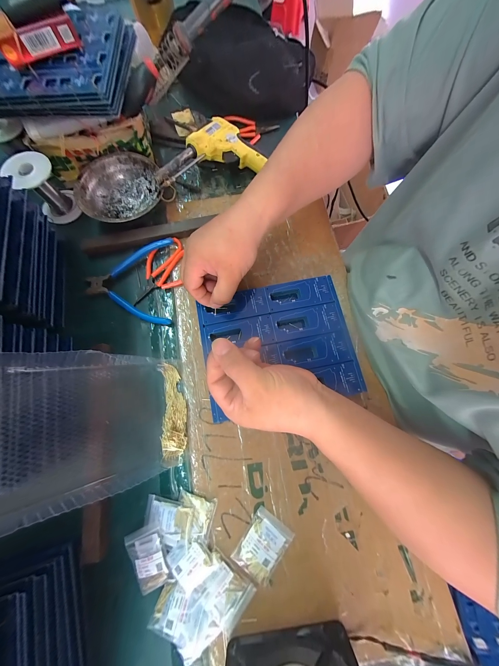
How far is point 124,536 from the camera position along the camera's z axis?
0.806 feet

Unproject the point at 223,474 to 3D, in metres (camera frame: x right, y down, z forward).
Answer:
(-0.032, 0.171, 0.259)

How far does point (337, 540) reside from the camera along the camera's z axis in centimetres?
24.2

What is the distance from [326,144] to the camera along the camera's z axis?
0.242 m

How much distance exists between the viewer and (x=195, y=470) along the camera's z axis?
0.855 ft

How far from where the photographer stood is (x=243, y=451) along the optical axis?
266mm

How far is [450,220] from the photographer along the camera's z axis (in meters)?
0.196

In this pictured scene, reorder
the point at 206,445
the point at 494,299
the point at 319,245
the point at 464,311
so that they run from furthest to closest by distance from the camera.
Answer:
the point at 319,245
the point at 206,445
the point at 464,311
the point at 494,299

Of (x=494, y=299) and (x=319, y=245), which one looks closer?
(x=494, y=299)

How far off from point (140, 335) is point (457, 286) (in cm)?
37.2

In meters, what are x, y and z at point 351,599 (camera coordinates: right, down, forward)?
(0.110, 0.286, 0.229)

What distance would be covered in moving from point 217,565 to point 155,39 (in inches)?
36.41

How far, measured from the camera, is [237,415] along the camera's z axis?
199 millimetres

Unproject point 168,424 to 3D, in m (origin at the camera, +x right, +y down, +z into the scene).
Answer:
(-0.101, 0.113, 0.266)

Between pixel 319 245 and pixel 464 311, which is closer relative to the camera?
pixel 464 311

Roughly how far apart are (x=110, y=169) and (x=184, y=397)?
37.9cm

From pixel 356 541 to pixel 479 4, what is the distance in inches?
19.24

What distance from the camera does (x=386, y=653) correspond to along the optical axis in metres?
0.213

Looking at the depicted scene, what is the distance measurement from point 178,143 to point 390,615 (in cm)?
70.6

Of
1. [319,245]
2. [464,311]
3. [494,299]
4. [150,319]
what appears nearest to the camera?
[494,299]

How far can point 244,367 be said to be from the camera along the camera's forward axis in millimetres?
186

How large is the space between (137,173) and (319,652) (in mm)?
635

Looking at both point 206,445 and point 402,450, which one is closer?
point 402,450
